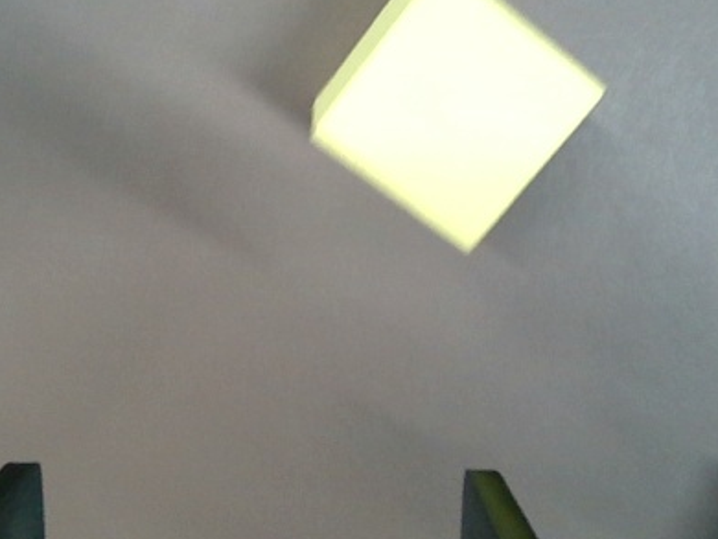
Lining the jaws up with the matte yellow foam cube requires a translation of 55 mm right and 98 mm up.
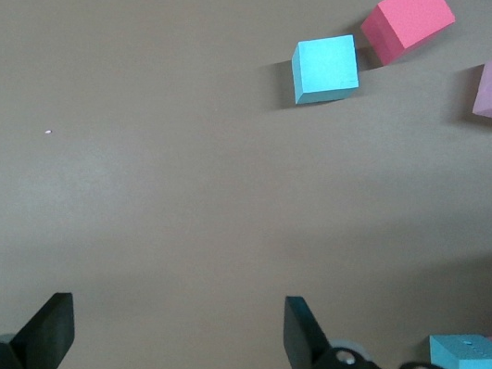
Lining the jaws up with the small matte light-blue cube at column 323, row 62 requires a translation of 146 mm right and 170 mm up.
